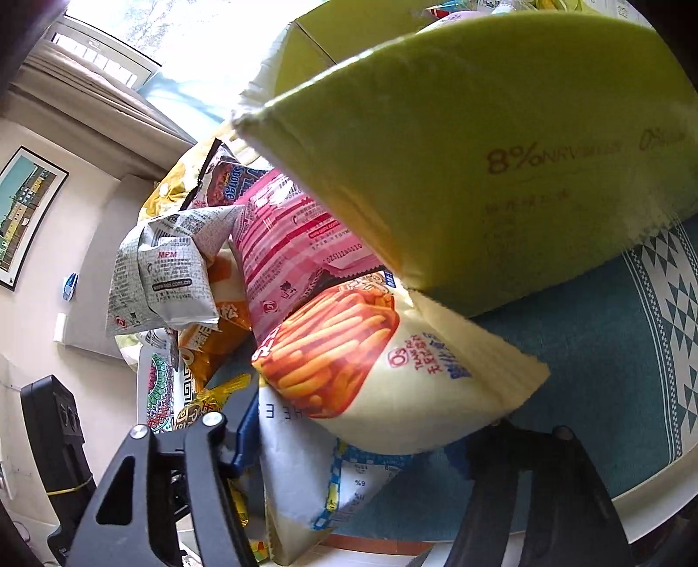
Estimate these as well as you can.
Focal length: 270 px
- In this picture, how far from the camera is the point at <454, 493>? I need it in cm. A rough figure will do.
- 11 cm
- What's the distance to the point at <367, 384> from the camera position? I need it in cm. A rough figure will do.
- 8 cm
- what depth is the point at <182, 332> at
I need it in cm. A rough figure will do.
- 20 cm
